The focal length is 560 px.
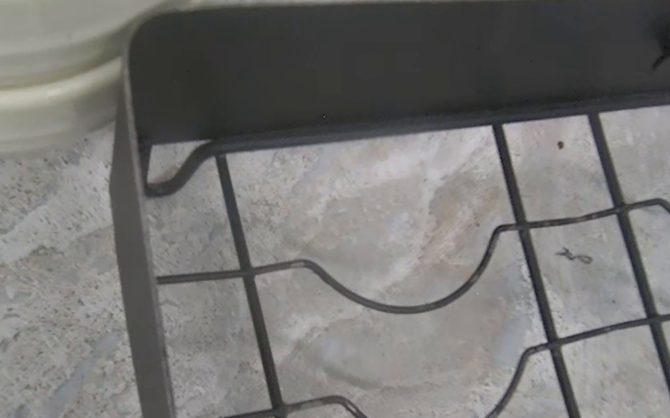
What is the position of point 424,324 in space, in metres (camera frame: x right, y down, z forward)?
(0.028, 0.037, 0.190)

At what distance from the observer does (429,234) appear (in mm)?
201

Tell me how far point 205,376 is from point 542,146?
0.150 meters

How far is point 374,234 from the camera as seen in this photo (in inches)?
7.61

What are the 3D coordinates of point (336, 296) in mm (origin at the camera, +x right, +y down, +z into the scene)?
(0, 27, 181)

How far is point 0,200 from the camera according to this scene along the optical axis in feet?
0.489

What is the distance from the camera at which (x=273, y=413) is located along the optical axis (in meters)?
0.160

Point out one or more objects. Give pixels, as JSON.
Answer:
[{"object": "rack", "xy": [388, 54]}]

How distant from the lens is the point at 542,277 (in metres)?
0.213

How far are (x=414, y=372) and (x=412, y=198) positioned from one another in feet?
0.184

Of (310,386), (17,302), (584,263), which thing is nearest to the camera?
(17,302)

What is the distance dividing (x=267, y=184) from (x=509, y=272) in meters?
0.090

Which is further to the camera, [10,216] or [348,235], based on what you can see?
[348,235]

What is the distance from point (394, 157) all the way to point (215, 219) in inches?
2.68

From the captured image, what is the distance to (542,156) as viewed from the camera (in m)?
0.231

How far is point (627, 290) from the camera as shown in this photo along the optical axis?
226mm

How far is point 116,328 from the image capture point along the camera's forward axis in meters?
0.150

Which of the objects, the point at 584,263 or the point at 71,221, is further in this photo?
the point at 584,263
